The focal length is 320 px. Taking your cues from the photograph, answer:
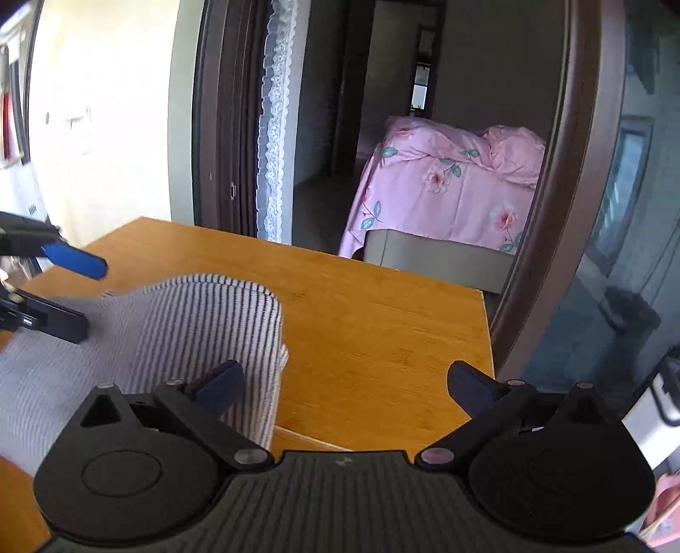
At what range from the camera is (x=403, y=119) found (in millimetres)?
1103

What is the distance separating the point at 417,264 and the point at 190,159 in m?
0.978

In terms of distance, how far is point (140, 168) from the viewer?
0.572m

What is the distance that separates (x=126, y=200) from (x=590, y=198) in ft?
3.378

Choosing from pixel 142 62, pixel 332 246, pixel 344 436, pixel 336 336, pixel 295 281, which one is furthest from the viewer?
pixel 332 246

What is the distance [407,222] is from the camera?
3.963 feet

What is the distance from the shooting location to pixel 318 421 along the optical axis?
213mm

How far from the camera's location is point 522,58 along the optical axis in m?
2.143

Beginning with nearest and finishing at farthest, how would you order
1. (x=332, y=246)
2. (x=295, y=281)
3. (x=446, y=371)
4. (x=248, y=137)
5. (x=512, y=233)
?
(x=446, y=371) < (x=295, y=281) < (x=248, y=137) < (x=512, y=233) < (x=332, y=246)

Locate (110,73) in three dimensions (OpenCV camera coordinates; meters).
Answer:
(-0.542, -0.496, 0.455)

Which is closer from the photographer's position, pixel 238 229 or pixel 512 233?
pixel 238 229

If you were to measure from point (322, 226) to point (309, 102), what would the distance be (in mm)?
1245

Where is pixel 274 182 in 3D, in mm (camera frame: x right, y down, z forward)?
(-204, -306, 876)

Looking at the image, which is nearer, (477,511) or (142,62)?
(477,511)

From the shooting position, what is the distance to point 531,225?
608 mm

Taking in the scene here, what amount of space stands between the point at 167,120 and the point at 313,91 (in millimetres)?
2213

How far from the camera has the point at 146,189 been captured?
0.597m

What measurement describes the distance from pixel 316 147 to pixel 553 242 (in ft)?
8.338

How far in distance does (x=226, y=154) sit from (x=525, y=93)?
121.66 inches

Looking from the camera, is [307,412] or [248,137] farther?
[248,137]

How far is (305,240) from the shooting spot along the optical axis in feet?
5.496

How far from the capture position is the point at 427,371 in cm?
26.5

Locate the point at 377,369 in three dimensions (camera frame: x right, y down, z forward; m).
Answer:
(0.028, 0.069, 0.264)
